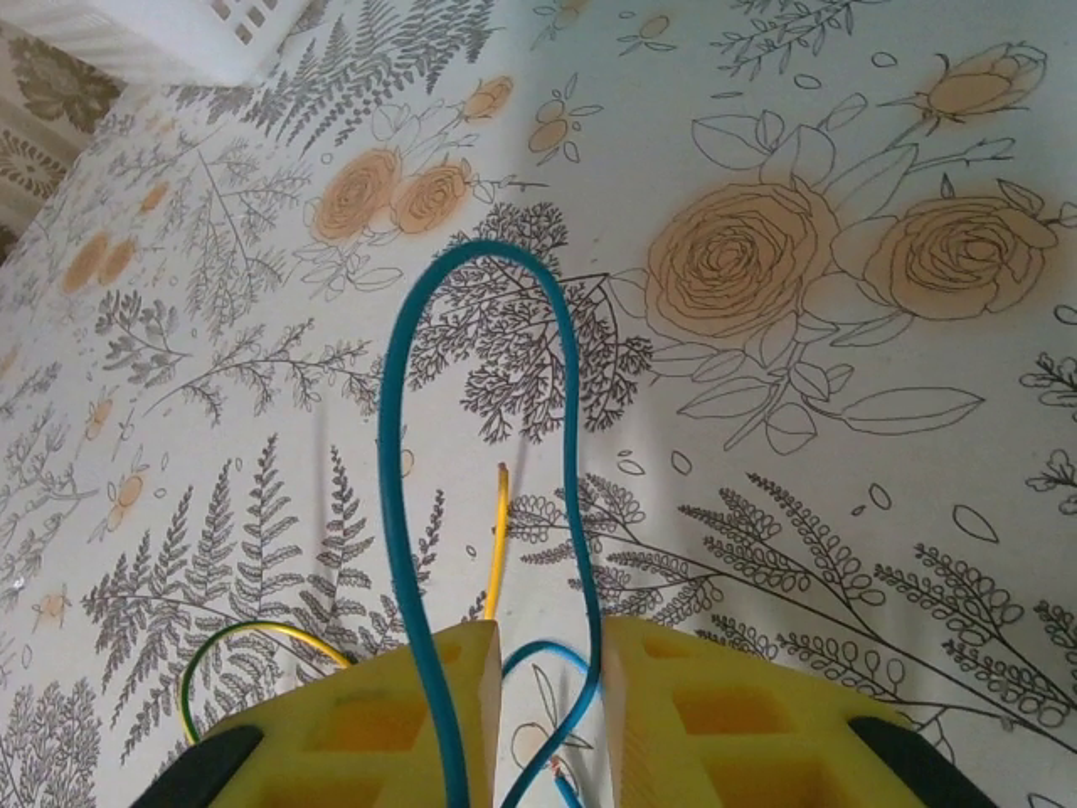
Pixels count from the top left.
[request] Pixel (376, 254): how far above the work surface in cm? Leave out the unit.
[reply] 0.0
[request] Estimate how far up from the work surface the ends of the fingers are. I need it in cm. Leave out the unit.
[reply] 2.7
